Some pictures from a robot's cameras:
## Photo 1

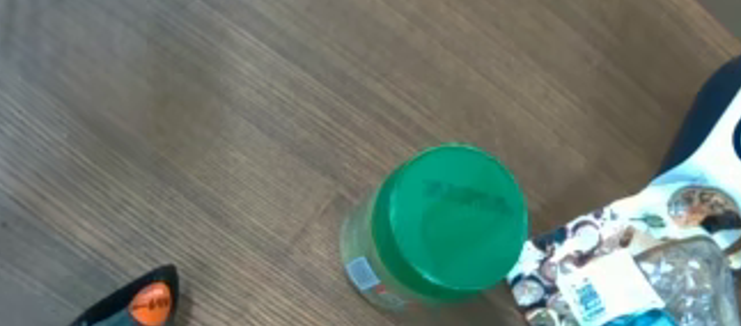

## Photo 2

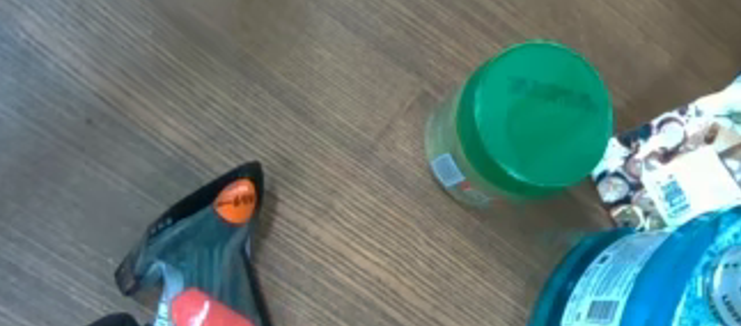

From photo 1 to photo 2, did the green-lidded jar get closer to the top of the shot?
Yes.
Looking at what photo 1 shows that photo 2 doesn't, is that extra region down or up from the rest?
Up.
